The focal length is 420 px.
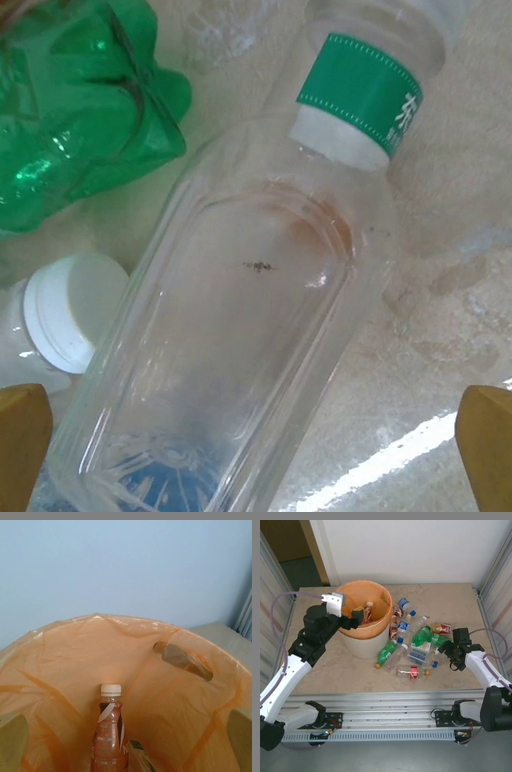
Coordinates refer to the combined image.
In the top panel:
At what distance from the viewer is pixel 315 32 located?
0.335ft

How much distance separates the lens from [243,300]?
0.309 feet

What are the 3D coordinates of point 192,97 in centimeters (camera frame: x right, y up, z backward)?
(-2.3, 5.8, -15.4)

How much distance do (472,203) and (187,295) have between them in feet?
0.320

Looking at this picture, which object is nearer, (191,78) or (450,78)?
(450,78)

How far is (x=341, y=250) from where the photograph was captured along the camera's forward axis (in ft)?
0.320

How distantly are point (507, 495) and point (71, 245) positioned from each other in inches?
6.52

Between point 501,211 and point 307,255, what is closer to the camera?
point 307,255

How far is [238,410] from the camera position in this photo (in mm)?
100

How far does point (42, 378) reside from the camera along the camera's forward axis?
5.51 inches

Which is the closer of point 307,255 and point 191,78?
point 307,255

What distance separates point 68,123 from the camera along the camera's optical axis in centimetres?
11.4

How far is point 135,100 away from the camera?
117 millimetres

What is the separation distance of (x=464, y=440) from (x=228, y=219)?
71 millimetres

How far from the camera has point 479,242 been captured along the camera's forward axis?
13.6 centimetres

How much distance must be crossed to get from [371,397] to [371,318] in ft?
0.095

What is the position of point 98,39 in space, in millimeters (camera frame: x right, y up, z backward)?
(-43, 59, -113)
